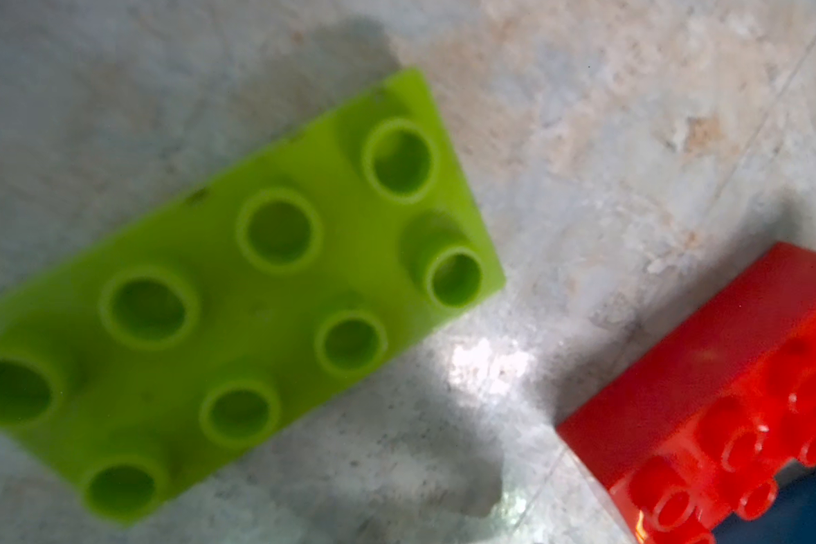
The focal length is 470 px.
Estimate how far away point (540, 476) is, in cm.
10.2
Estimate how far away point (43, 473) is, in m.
0.07
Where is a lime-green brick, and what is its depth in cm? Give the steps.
Pixel: (172, 345)
Edge pixels: (14, 438), (466, 184)
Size in pixels = sqrt((466 - 14)^2 + (438 - 184)^2) = 518 px
Real size: about 6.2 cm
Distance = focal length * real size / size in pixels = 470 * 6.2 / 518 = 5.6 cm
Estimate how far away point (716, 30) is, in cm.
7.9
